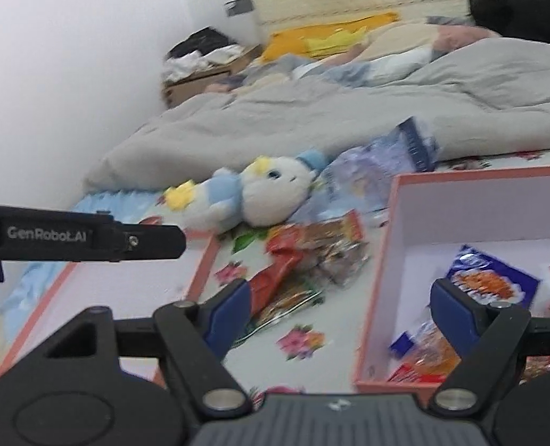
**Question:** The spot at 24,11 is how far from the camera?
**Answer:** 3.6 feet.

**Question:** Work out how far the spot at 33,131 is from the camera's viewpoint.
**Answer:** 4.1 feet.

**Question:** Is the spot at 62,43 nearer than 2.3 feet to the camera or not?
**Answer:** No.

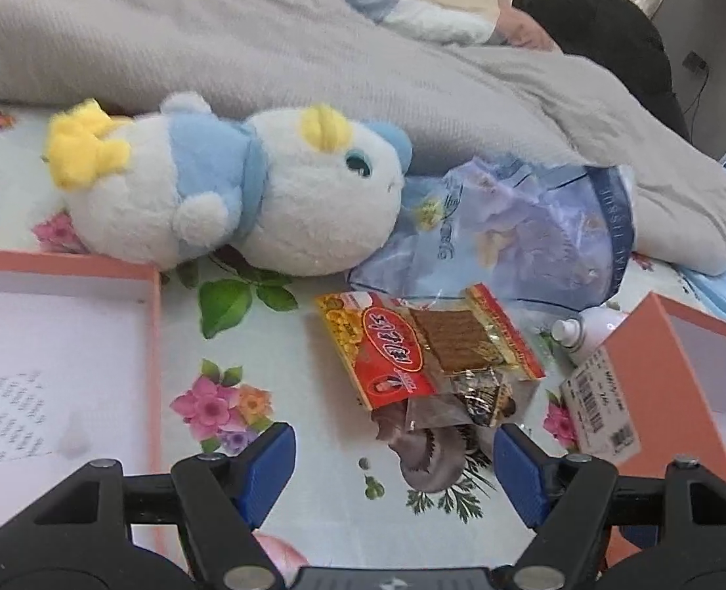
**Question:** The spot at 618,338 is how far from the camera?
**Answer:** 1.1 feet.

**Question:** Work out how far the spot at 17,315 is from the camera's viewpoint.
**Answer:** 0.8 feet.

**Question:** Is the spot at 263,326 nearer than 0.7 feet to the camera or not?
**Answer:** No.

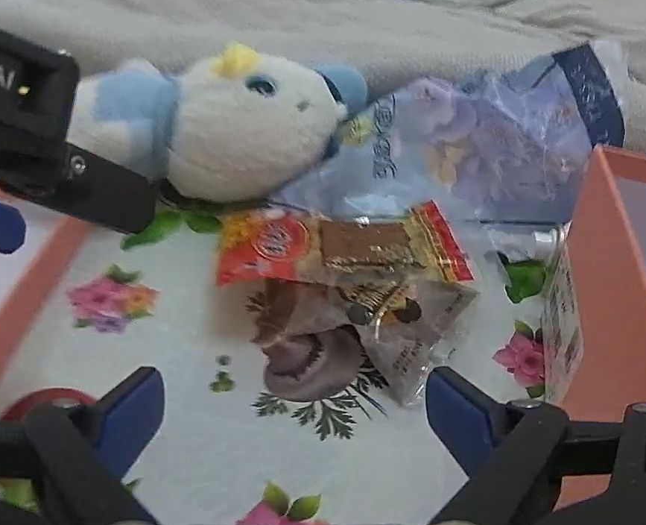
**Question:** The spot at 358,256 is how far from the camera?
**Answer:** 1.0 feet.

**Question:** Work out how far the spot at 131,340 is from the camera's viewpoint.
**Answer:** 1.0 feet.

**Question:** Is the spot at 280,13 nearer than 3 feet to the camera or not?
**Answer:** Yes.

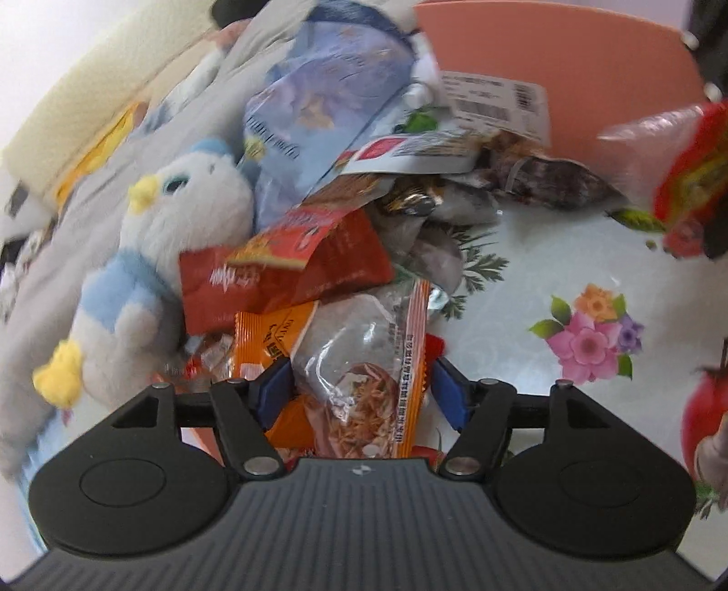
**Question:** The spot at 274,111 is how far from the camera?
**Answer:** 0.9 feet.

**Question:** Work out how far the spot at 588,339 is from the camera's viewpoint.
**Answer:** 0.5 feet.

**Question:** Is the spot at 113,84 nearer than 1.7 feet to the camera or not?
**Answer:** No.

